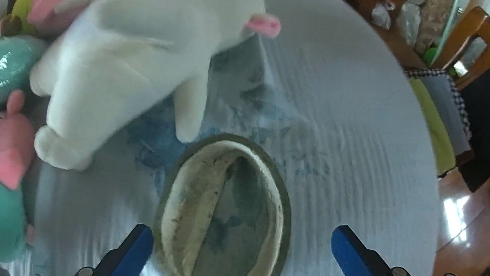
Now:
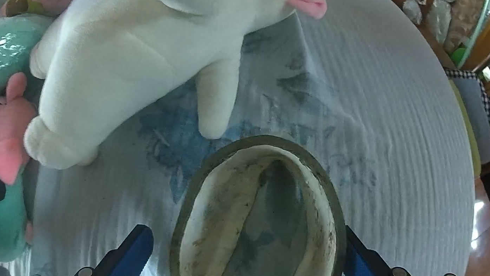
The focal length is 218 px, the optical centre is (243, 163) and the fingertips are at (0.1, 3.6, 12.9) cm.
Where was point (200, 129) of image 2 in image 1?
[178, 136]
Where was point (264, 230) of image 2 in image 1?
[232, 214]
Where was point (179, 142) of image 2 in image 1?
[161, 147]
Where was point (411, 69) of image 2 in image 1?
[366, 73]
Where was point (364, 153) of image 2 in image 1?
[317, 148]
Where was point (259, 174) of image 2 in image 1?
[226, 168]
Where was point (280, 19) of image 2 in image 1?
[242, 41]
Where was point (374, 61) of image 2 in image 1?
[330, 69]
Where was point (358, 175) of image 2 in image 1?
[311, 166]
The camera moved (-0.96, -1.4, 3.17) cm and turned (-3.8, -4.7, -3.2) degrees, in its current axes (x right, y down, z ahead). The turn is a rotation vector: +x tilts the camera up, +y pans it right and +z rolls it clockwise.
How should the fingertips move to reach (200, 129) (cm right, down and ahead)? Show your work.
Match in image 1: (178, 136)
Lens distortion: too large to triangulate
Depth ~ 13.4 cm
Right of the camera = (x - centre x) * depth / focal length = (200 - 243) * 13.4 / 218 = -2.6 cm
Down from the camera = (y - centre y) * depth / focal length = (129 - 163) * 13.4 / 218 = -2.1 cm
From the fingertips = (right, down, depth) - fingertips = (-2.6, -2.1, 13.4) - (0.1, 3.6, 12.9) = (-2.7, -5.7, 0.5) cm
Is that point where the fingertips would close? no
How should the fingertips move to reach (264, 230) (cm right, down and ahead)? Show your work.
Match in image 1: (232, 214)
Lens distortion: small
With the camera's turn undone = (232, 214) rotated by (3.8, 4.7, 3.2) degrees = (248, 199)
Disparity in y = 199 - 230 = -31 px
Pixels from centre = 199 - 163 = 36 px
Depth = (focal length * move down - pixels from centre * move ahead) / disparity = (218 * (-1.4) - 36 * 3.17) / (-31) = (-305.2 - 114.12) / (-31) = -419.32 / (-31) = 13.5 cm
Right of the camera ~ 1.3 cm
Down from the camera ~ 4.3 cm
From the fingertips = (right, down, depth) - fingertips = (1.3, 4.3, 13.5) - (0.1, 3.6, 12.9) = (1.2, 0.7, 0.6) cm
Is that point where the fingertips would close? yes
